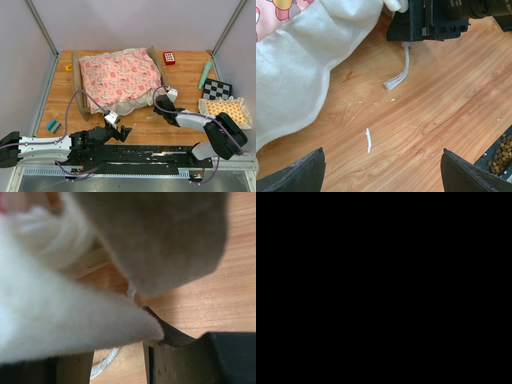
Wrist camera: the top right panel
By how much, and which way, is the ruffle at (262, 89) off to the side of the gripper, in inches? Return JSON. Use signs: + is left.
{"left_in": 3.6}
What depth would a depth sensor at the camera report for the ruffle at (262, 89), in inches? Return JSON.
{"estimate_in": 6.8}
